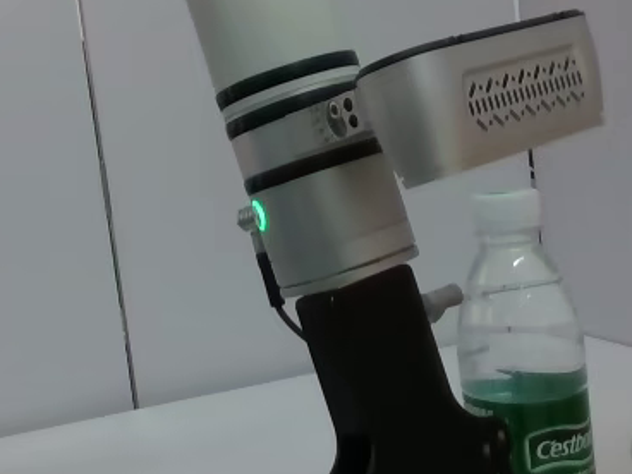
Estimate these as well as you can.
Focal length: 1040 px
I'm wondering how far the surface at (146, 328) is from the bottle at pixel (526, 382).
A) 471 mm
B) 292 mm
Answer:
A
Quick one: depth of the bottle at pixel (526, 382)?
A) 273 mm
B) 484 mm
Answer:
B
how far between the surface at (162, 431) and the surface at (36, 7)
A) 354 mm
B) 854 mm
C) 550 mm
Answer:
A
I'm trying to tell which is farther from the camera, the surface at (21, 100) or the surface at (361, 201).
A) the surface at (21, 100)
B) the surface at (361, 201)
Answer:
A
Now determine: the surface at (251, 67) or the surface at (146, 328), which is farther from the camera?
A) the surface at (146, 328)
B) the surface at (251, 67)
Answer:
A
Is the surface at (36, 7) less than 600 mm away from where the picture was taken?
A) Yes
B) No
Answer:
B
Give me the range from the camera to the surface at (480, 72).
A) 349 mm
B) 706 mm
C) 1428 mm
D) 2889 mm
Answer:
A
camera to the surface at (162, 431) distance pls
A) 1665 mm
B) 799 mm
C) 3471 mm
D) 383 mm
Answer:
B
